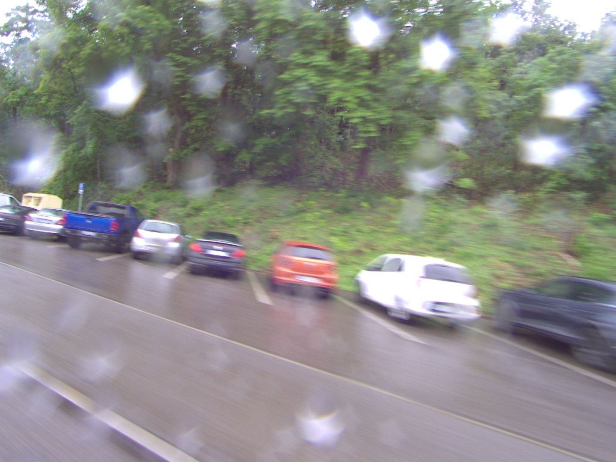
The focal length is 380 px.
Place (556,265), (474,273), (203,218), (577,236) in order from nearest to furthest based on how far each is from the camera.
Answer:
(474,273)
(556,265)
(577,236)
(203,218)

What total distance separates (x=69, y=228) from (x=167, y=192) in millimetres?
13373

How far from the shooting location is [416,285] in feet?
27.0

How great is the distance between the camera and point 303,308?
28.0ft

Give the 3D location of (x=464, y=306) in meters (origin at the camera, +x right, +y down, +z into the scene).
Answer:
(3.43, 1.58, 8.35)

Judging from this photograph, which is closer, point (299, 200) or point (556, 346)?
point (556, 346)

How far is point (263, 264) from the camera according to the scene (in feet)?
52.2

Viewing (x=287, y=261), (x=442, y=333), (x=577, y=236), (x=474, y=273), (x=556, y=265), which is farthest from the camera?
(x=577, y=236)

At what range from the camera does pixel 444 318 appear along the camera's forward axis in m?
8.15

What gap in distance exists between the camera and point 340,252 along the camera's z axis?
52.7 ft

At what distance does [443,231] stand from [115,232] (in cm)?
1366

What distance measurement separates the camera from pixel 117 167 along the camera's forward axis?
27073 millimetres

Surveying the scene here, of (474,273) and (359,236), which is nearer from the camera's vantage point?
(474,273)

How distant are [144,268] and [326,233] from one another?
8.54m

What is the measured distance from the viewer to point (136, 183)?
28580 mm

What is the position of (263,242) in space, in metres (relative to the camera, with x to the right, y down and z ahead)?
(-2.07, 0.54, 17.60)

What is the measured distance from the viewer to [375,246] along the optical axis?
54.2 feet

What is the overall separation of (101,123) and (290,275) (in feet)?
77.7

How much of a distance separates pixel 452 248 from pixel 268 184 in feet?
58.1

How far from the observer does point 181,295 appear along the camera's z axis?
26.4ft

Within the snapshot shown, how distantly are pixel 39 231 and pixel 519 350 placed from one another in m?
17.8

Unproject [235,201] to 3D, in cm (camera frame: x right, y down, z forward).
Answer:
(-447, -170, 2315)

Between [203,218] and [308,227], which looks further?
[203,218]
